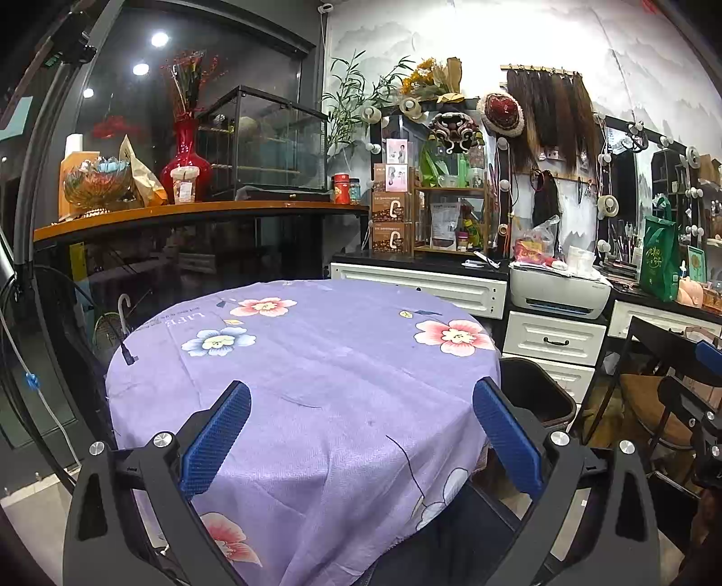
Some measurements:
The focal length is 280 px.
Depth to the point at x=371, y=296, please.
about 732 millimetres

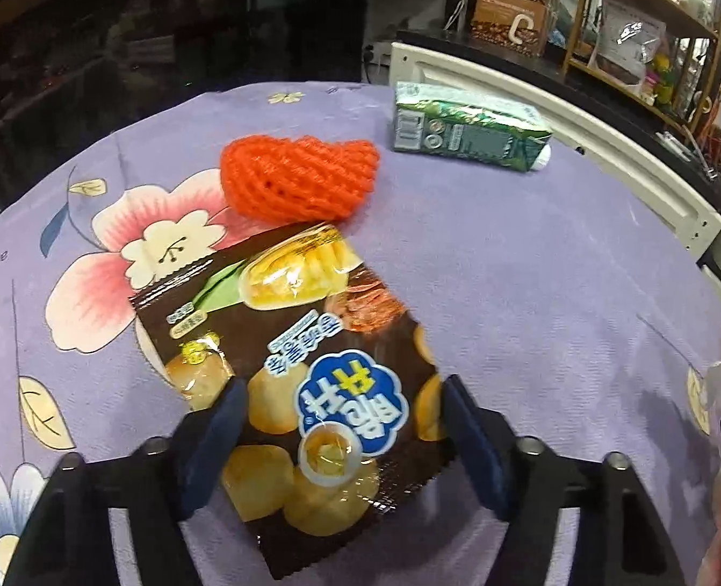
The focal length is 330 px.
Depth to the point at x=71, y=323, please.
about 124 millimetres

